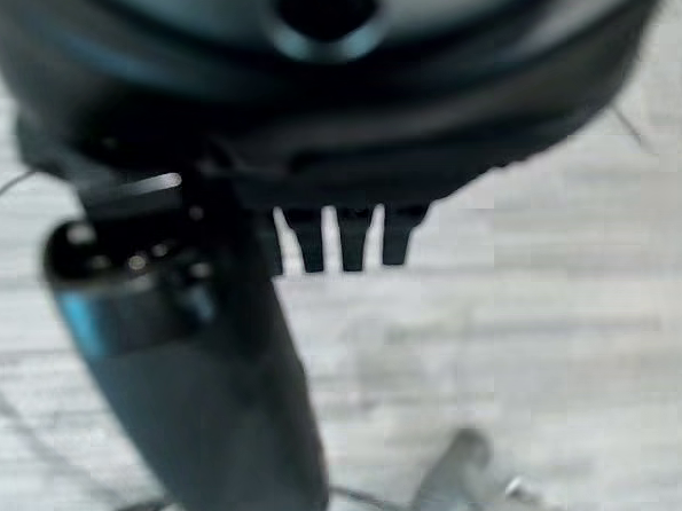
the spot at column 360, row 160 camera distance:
2.4 inches
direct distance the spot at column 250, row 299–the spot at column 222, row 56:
1.6 inches
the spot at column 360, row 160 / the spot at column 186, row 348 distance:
1.8 inches
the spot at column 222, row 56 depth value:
1.9 inches
